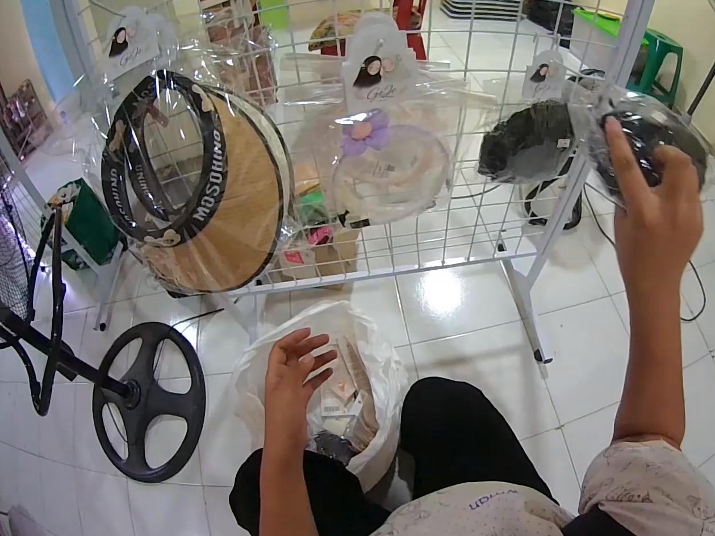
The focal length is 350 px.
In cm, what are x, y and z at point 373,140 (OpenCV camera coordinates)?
(1.0, -11.1, 29.0)

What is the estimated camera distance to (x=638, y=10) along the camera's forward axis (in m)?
0.23

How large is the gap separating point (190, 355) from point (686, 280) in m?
1.53

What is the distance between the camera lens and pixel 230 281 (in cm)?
40.1

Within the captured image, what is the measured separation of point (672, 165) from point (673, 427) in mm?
285

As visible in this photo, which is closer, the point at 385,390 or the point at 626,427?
the point at 626,427

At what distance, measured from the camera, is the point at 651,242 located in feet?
0.64

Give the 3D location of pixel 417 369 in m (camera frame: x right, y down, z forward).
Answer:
(0.136, 0.241, 0.797)

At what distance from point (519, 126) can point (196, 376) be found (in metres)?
0.92

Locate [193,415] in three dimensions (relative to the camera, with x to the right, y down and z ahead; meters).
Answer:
(-0.438, 0.366, 0.770)

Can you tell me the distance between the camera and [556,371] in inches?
28.70

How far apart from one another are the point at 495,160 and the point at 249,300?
2.454 ft

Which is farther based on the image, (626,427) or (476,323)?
(476,323)

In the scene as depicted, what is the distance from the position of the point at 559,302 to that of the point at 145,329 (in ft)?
4.04

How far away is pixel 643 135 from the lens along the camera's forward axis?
7.69 inches

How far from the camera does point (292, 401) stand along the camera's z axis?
349mm

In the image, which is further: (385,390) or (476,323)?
(476,323)

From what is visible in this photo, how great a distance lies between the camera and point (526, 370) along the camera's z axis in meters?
0.74

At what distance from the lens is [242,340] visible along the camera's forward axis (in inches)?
34.09

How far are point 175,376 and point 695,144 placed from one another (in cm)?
112.4

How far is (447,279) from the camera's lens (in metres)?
0.92

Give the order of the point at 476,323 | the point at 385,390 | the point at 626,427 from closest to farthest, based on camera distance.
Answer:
the point at 626,427 → the point at 385,390 → the point at 476,323

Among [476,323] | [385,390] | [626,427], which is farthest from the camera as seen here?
[476,323]
